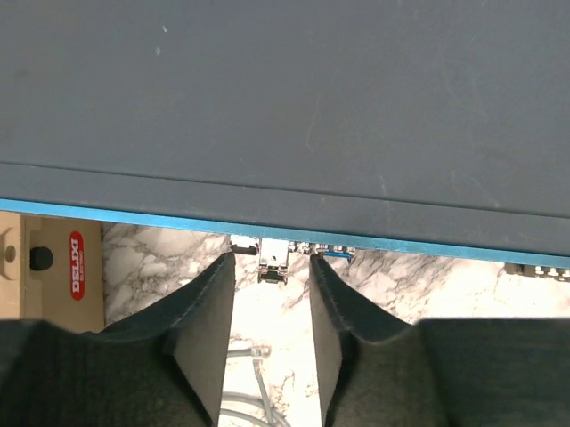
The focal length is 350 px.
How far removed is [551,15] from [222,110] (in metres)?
0.148

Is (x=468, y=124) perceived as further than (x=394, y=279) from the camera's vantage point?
No

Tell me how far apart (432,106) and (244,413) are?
410 millimetres

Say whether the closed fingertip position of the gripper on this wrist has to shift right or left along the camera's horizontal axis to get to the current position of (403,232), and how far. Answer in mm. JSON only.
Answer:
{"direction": "right", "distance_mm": 54}

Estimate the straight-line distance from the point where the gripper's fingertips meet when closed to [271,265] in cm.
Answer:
1.8

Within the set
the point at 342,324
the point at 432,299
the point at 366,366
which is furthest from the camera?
the point at 432,299

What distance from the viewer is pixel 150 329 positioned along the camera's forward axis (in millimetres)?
71

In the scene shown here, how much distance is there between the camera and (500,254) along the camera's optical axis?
14.1 cm

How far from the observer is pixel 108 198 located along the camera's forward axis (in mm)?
146

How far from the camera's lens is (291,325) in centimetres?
43.4

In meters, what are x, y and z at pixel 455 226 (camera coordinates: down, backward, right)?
(0.003, -0.142, 0.068)

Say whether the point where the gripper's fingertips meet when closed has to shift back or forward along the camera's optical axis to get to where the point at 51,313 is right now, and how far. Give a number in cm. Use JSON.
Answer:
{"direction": "forward", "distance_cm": 19.0}

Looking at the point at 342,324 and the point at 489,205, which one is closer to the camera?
the point at 342,324

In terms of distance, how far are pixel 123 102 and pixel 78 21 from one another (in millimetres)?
44

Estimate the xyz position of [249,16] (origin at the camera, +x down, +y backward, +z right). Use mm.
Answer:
(-89, -153, -17)

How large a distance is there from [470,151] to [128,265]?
43.5 cm

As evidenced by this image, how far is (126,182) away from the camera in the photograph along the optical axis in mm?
146

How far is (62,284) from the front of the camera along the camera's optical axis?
0.366m

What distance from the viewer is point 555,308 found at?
0.418 metres

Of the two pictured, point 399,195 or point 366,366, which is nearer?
point 366,366

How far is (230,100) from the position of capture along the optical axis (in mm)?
149

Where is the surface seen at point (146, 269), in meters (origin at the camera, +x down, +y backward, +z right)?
(0.067, -0.457, -0.186)

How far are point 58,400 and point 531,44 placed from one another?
195mm

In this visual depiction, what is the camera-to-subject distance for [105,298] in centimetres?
45.4

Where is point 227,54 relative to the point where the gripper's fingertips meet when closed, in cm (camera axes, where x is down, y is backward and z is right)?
(-9.0, -0.2, -2.0)

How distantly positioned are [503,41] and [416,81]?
4.2 cm

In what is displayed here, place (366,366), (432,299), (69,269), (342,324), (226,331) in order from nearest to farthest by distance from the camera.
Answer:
(366,366) → (342,324) → (226,331) → (69,269) → (432,299)
